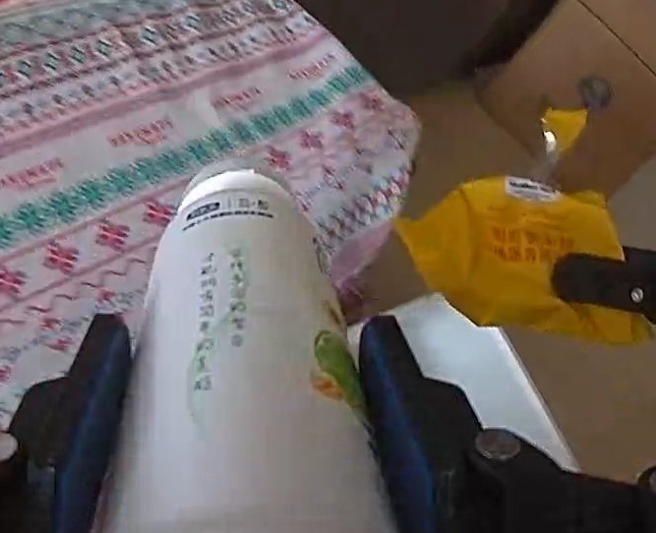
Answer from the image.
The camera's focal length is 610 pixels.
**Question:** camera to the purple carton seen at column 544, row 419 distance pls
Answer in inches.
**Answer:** Not in view

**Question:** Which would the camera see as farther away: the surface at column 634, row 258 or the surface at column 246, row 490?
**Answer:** The surface at column 634, row 258

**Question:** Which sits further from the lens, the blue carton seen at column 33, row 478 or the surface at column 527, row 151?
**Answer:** Not in frame

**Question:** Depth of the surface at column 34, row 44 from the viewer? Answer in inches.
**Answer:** Roughly 11.9in

